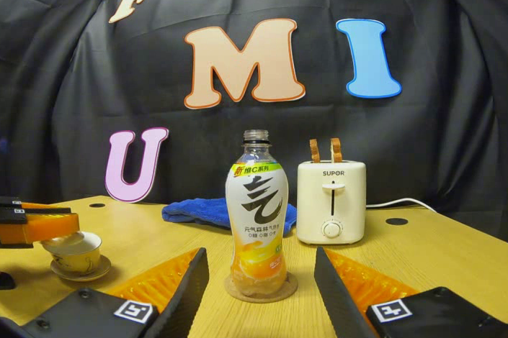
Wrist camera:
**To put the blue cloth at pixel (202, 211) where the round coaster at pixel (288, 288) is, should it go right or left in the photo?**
right

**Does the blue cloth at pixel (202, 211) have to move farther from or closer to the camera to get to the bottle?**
closer

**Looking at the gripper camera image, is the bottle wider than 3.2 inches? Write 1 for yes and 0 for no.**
0

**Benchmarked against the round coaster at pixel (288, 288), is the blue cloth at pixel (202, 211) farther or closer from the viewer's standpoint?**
farther

